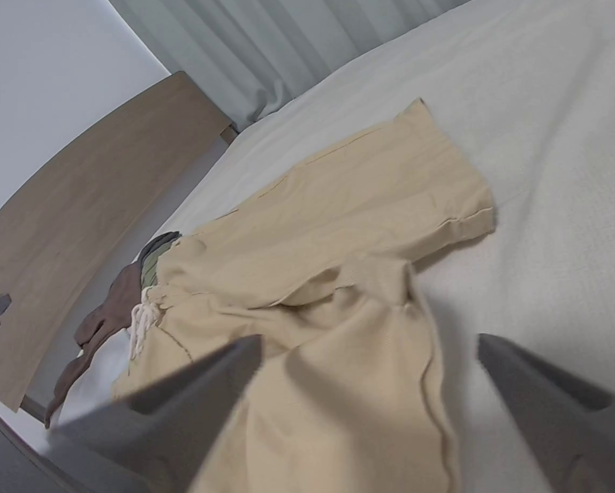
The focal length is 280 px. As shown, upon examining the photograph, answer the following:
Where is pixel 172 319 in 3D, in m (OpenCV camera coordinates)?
(-0.155, 0.085, 0.313)

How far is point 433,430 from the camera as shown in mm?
92

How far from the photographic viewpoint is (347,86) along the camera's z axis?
63.2 centimetres

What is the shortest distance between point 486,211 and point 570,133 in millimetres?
90

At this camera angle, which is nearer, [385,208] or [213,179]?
[385,208]

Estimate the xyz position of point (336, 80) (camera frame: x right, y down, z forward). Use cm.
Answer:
(7.9, -53.0, 79.4)

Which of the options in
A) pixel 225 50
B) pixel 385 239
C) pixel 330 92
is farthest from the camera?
pixel 225 50

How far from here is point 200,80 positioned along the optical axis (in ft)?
3.886

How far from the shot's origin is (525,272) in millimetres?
102

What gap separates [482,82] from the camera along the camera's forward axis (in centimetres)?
22.5

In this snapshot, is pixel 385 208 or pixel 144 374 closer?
pixel 385 208

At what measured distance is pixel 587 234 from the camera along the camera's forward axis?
8.5cm

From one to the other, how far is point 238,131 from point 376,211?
1392 millimetres

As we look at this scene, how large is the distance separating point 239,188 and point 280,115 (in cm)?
54.7

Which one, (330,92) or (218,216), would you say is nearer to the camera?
(218,216)

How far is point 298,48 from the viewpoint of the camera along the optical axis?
3.266 feet

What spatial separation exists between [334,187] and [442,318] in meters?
0.180

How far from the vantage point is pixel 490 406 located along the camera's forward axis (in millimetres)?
87

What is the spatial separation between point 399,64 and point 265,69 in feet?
2.805

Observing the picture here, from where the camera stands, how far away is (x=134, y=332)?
38.2cm

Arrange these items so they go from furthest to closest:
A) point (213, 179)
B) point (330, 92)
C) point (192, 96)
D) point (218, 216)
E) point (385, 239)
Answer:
point (192, 96)
point (213, 179)
point (330, 92)
point (218, 216)
point (385, 239)

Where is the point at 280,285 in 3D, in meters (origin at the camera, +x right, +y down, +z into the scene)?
(-0.017, 0.025, 0.180)

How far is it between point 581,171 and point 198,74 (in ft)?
4.881
